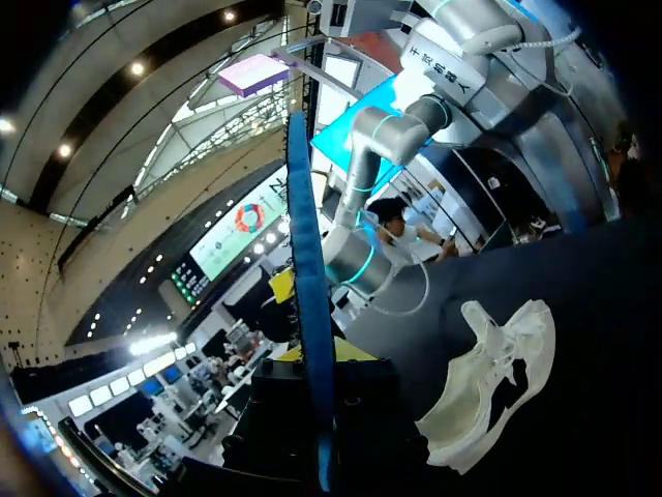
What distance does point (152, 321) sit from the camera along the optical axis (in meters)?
5.76

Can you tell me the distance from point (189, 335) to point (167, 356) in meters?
1.21

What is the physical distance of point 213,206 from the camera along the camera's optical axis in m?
5.88

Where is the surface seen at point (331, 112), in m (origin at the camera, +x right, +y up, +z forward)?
(0.047, 2.567, 3.388)

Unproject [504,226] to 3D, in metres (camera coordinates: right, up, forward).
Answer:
(1.163, 0.182, 1.102)

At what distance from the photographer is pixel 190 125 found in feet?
12.90

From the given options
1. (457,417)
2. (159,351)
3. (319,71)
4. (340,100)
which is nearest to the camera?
(457,417)

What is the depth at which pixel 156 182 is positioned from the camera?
4144mm

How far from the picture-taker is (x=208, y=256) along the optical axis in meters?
6.35

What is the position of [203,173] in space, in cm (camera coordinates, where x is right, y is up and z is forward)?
(-334.9, 213.9, 486.7)

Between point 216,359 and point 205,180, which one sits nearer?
point 205,180

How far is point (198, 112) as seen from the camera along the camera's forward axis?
12.315 feet

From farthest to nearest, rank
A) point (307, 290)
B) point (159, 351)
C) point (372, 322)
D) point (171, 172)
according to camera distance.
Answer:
point (159, 351) > point (171, 172) > point (372, 322) > point (307, 290)

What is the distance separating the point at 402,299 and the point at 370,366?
0.82m

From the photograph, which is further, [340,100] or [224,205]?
[224,205]

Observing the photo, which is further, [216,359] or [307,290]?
[216,359]

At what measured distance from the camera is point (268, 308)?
0.993 ft

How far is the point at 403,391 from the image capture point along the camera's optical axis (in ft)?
1.28

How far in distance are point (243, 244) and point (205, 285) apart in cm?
189.3

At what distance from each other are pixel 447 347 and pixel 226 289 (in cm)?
716.9

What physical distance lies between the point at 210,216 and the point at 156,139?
3083 millimetres

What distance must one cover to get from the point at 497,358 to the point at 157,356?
7541 mm

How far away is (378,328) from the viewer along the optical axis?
2.594 feet
